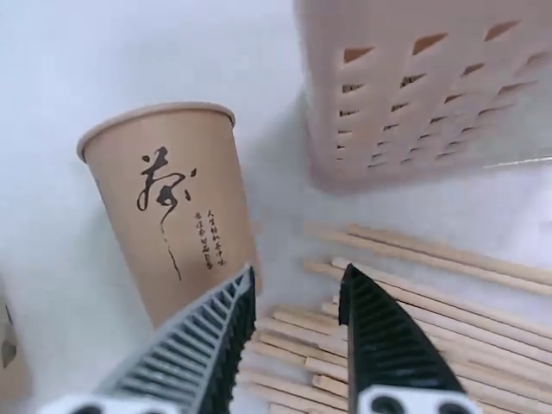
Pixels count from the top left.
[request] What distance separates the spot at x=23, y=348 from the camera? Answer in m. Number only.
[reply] 0.22
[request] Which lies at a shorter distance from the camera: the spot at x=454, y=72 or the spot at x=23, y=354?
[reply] spot at x=454, y=72
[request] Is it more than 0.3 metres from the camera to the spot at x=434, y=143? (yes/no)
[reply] No.
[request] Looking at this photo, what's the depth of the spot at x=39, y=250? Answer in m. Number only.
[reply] 0.23
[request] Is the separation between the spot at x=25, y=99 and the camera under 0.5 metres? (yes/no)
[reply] Yes.
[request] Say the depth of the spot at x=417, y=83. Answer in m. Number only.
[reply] 0.11
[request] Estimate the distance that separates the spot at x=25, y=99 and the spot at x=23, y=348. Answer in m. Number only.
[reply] 0.15
